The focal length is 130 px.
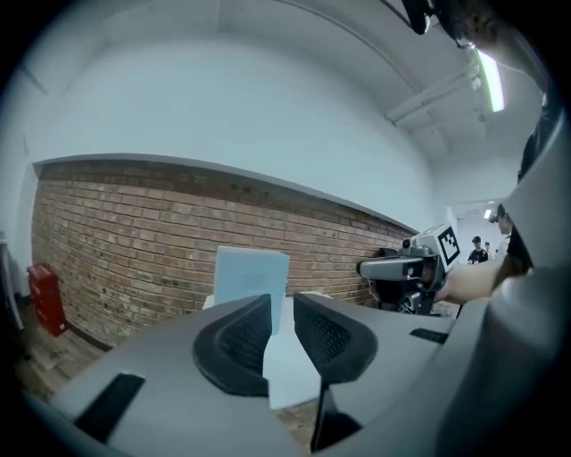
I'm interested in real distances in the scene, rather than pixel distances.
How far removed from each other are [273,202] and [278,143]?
1.115 ft

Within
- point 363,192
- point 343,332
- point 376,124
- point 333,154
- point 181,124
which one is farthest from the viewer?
point 376,124

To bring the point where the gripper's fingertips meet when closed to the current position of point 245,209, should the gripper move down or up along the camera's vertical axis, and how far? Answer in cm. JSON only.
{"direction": "up", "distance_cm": 16.7}

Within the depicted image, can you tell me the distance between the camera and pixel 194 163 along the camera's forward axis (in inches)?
22.70

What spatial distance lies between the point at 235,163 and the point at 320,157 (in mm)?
510

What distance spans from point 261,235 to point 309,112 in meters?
0.89

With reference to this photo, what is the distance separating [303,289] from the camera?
0.86 m

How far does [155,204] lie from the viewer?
0.58 metres

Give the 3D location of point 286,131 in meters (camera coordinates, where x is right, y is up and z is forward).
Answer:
(0.037, 0.569, 0.685)

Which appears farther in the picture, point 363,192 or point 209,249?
point 363,192

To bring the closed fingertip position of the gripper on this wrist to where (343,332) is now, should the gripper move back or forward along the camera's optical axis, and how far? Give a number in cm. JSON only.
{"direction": "back", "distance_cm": 5.5}

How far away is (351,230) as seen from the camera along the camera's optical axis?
3.318 ft

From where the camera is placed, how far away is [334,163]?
2.595ft

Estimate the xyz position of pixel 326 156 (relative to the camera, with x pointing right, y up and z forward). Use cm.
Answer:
(28.9, 46.1, 77.1)

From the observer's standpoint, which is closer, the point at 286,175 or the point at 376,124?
the point at 286,175

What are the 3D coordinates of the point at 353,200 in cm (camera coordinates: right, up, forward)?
(49.7, 19.6, 83.9)

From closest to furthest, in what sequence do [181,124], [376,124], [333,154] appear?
[181,124], [333,154], [376,124]

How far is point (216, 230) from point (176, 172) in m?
0.41

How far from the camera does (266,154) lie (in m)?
0.65

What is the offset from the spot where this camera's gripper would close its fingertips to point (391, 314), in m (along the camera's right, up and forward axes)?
(0.048, 0.010, -0.060)

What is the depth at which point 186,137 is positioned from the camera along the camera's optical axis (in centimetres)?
51.2

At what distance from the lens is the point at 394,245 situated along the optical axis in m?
1.25

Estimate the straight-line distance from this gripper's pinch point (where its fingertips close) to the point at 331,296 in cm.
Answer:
102.1

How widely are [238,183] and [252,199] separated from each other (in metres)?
0.12

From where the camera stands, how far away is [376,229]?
3.700 feet

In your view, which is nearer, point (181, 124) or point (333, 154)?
point (181, 124)

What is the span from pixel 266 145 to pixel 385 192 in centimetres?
106.3
